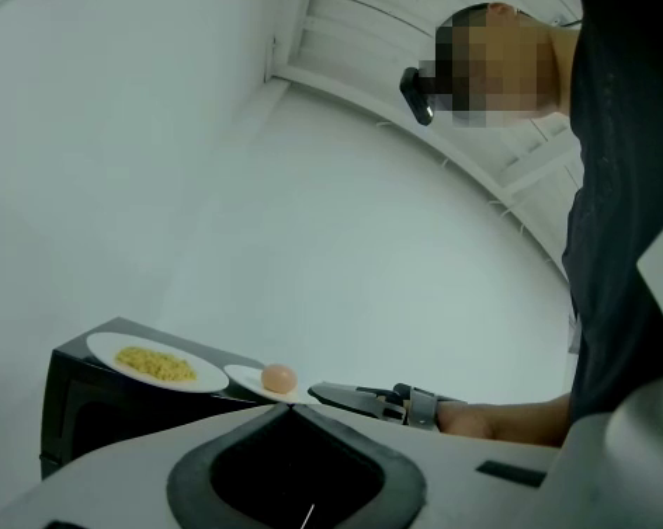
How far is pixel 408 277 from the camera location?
121.9 centimetres

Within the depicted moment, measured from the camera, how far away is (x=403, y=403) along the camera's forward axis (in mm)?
207

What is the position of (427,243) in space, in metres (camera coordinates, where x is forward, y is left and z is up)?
(1.339, -0.606, 0.141)

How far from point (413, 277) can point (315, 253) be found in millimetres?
598

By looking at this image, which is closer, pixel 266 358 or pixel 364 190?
pixel 266 358

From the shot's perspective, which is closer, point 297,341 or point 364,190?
point 297,341

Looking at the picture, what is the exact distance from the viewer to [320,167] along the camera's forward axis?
47.36 inches

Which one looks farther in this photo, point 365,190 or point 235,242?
point 365,190

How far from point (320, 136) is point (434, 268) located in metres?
1.067

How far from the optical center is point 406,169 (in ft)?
4.743

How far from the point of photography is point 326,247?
3.549ft

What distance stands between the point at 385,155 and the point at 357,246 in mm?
736

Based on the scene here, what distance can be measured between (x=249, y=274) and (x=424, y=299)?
3.249 feet

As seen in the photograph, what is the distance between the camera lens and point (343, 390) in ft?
0.754

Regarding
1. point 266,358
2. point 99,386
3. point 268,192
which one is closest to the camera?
point 99,386

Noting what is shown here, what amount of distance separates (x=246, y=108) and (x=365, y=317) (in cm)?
142.4

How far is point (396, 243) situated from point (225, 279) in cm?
94.6

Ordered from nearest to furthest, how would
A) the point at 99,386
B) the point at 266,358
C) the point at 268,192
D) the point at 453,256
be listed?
the point at 99,386, the point at 266,358, the point at 268,192, the point at 453,256

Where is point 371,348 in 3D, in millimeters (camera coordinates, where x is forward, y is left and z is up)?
(1037, -215, -424)

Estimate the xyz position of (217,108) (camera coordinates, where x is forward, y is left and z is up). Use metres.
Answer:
(0.850, 0.512, 0.792)

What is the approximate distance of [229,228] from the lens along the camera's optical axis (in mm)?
935

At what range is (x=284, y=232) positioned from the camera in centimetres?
102.7

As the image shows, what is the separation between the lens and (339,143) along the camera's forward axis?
1300mm
